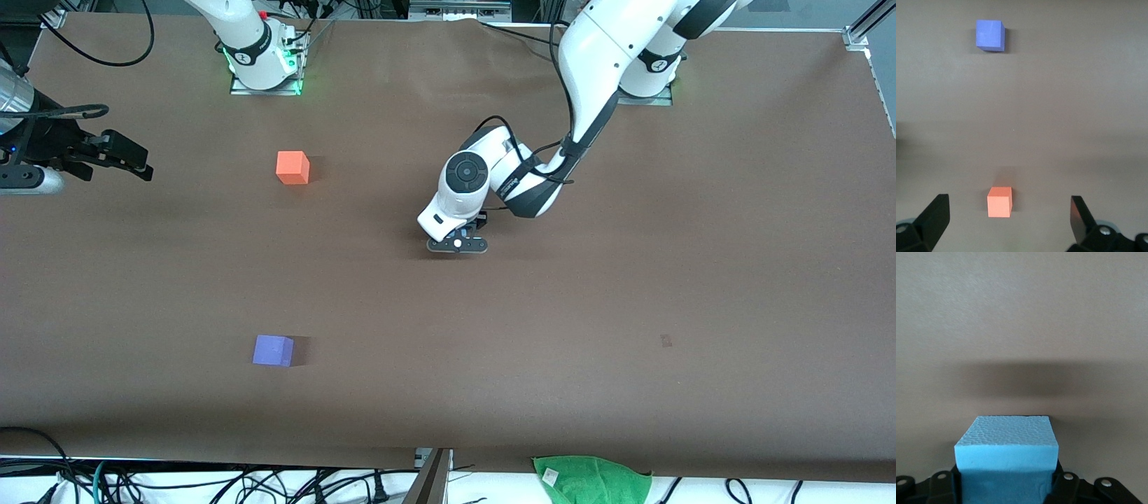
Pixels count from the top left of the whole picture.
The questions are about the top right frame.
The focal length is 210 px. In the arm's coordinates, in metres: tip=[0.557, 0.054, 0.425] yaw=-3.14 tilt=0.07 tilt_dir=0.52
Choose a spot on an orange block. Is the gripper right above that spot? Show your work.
Orange block: pixel (999, 201)
Where the gripper would land: (1029, 122)
Error right in the image ≈ -0.081 m
Error up in the image ≈ -0.213 m
Image right, in the arm's axes = (cos(yaw), sin(yaw)) = (cos(-3.14), sin(-3.14)) = (-1.000, -0.002)
Image up, in the arm's axes = (-sin(yaw), cos(yaw)) = (0.002, -1.000)
Move = error right · image right + error up · image up = -0.081 · (-1.000, -0.002) + (-0.213) · (0.002, -1.000) = (0.081, 0.213) m
Goal = tip + move = (0.557, 0.054) + (0.081, 0.213) = (0.638, 0.267) m
Length of the move = √(0.081² + 0.213²) = 0.228 m
Lined up (within 0.02 m)? 0.228 ≥ 0.02, so no
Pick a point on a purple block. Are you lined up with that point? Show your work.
Purple block: pixel (990, 35)
Where the gripper would land: (1029, 122)
Error right in the image ≈ -0.091 m
Error up in the image ≈ 0.220 m
Image right, in the arm's axes = (cos(yaw), sin(yaw)) = (cos(-3.14), sin(-3.14)) = (-1.000, -0.002)
Image up, in the arm's axes = (-sin(yaw), cos(yaw)) = (0.002, -1.000)
Move = error right · image right + error up · image up = -0.091 · (-1.000, -0.002) + 0.220 · (0.002, -1.000) = (0.091, -0.220) m
Goal = tip + move = (0.557, 0.054) + (0.091, -0.220) = (0.648, -0.166) m
Length of the move = √(0.091² + (-0.220)²) = 0.238 m
Lined up (within 0.02 m)? 0.238 ≥ 0.02, so no
